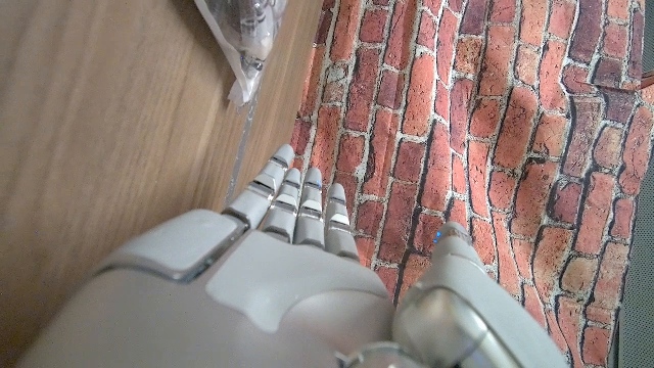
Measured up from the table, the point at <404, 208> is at 28.9cm.
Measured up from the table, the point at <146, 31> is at 0.0cm.
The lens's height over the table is 11.3cm.
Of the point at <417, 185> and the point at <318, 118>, the point at <318, 118> is lower.
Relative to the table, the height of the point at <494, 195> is 51.6cm.
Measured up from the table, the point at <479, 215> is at 46.4cm.
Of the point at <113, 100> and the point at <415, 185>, the point at <113, 100> is lower.
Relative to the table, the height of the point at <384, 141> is 21.4cm.
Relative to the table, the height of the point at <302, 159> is 3.4cm.
